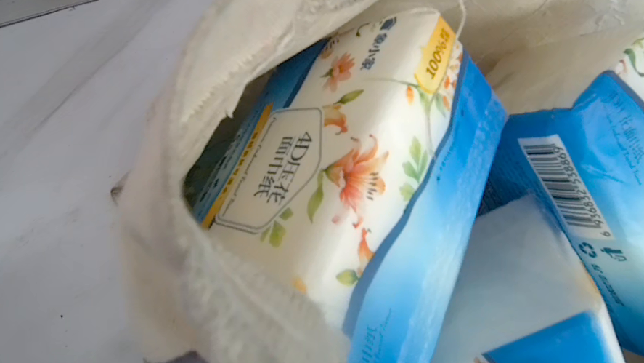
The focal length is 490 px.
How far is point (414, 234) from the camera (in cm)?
13.3
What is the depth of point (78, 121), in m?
0.344
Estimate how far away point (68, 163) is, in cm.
33.0
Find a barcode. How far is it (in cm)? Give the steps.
Position in the image: (548, 154)
Edge pixels: (537, 137), (591, 233)
Size in pixels = √((591 - 537)² + (233 - 137)²) = 110 px
True size ≈ 4.1 cm
Depth = focal length × true size / size in pixels = 490 × 4.1 / 110 = 18.3 cm
